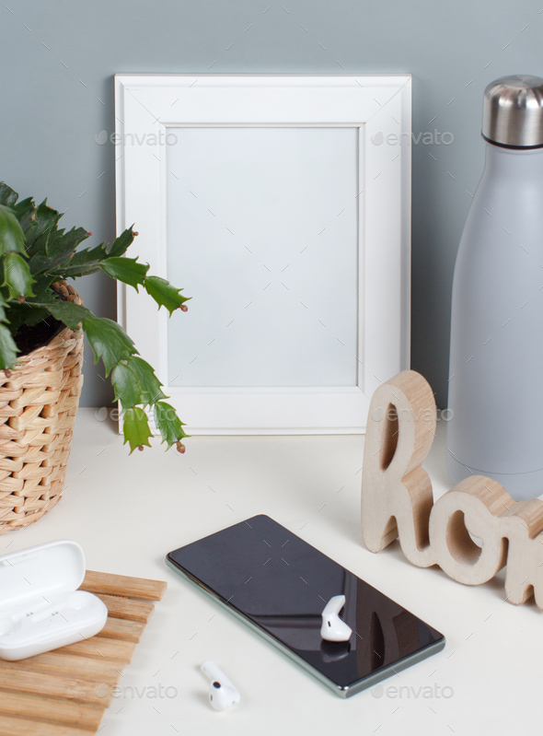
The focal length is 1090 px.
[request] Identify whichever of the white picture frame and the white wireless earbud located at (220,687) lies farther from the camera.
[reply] the white picture frame
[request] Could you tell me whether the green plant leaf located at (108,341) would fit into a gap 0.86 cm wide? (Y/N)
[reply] N
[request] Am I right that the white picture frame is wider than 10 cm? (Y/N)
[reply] Y
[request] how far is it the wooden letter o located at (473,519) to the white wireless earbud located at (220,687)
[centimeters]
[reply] around 16.6 cm
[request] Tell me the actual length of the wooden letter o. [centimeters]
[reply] around 6.0 cm
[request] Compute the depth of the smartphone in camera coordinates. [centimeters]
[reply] around 59.2 cm
